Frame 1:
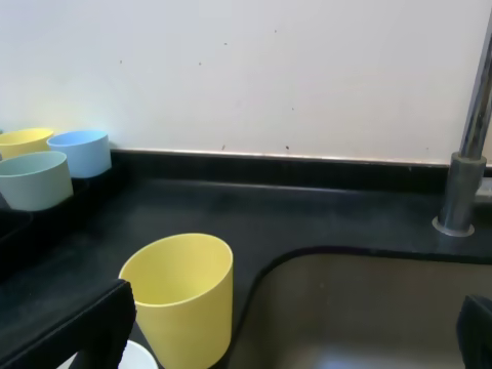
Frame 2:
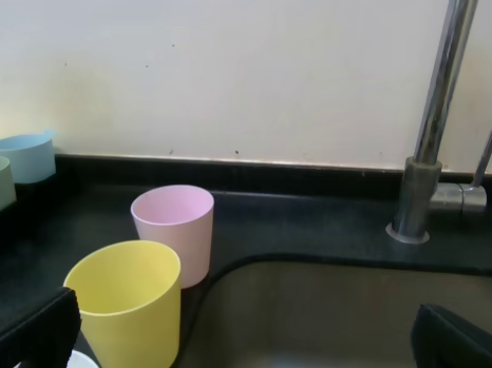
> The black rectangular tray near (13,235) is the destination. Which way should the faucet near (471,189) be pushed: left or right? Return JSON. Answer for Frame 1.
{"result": "left"}
